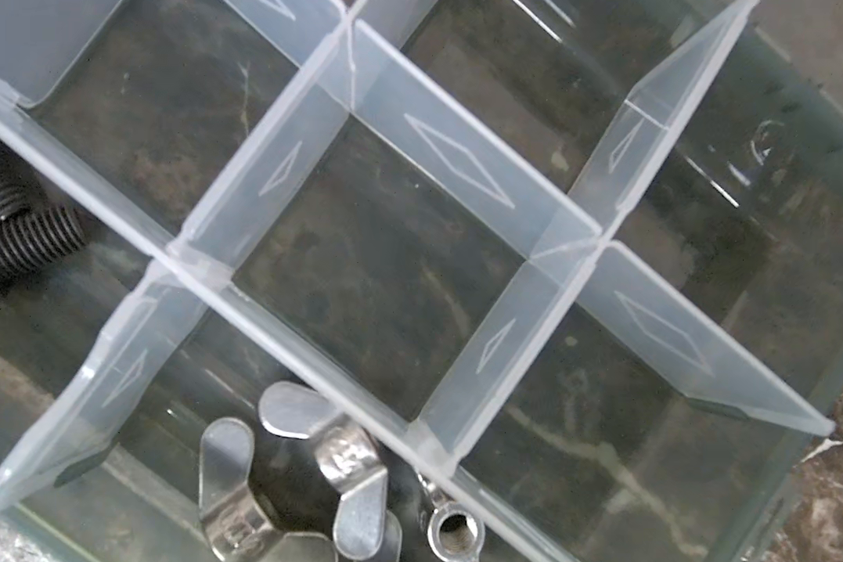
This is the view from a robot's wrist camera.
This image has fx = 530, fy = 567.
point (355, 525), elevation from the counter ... 16 millimetres.
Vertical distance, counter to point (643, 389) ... 0 millimetres.
